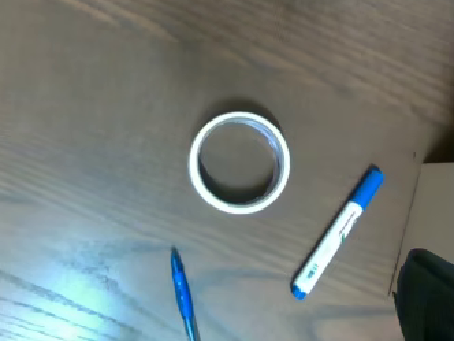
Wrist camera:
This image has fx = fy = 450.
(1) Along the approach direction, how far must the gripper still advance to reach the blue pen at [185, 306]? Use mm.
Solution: 208 millimetres.
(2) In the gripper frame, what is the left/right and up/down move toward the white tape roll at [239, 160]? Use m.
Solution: Right: 0.048 metres, then down: 0.153 metres.
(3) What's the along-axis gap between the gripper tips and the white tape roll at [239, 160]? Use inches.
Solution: 11.4 inches.
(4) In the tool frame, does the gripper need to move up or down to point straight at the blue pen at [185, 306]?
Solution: Down.
